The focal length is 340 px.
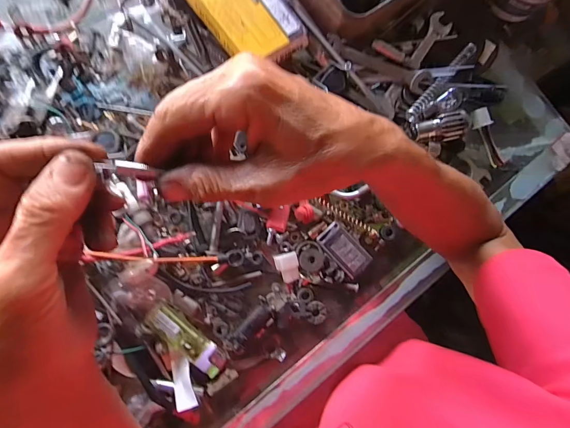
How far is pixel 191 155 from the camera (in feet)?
0.639

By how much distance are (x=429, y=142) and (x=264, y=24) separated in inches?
8.09

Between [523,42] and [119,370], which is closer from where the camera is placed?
[119,370]

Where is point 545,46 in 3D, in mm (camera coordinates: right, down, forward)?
(409, -262, 537)

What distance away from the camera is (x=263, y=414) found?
1.124ft

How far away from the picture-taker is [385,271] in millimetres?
370

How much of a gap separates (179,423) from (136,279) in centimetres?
14.8

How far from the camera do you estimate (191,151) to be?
0.194 metres

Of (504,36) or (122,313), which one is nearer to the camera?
(122,313)

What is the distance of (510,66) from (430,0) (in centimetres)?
13.2

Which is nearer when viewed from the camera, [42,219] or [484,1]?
[42,219]

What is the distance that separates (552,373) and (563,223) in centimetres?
118.1

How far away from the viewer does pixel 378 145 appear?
17.5 centimetres

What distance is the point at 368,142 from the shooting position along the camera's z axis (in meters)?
0.171

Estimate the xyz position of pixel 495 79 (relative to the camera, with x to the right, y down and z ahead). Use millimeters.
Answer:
(248, -159, 405)

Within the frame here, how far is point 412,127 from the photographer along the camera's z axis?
1.198 feet

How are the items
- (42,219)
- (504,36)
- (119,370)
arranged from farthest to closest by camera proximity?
(504,36) → (119,370) → (42,219)

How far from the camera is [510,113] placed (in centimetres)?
42.8

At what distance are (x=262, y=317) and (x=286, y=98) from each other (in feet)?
0.762

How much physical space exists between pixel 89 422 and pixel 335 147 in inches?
7.96

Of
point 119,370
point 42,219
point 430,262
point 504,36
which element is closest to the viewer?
point 42,219

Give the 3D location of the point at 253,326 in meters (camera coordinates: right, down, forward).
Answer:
(-0.030, 0.108, 0.328)

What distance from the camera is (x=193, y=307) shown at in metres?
0.324
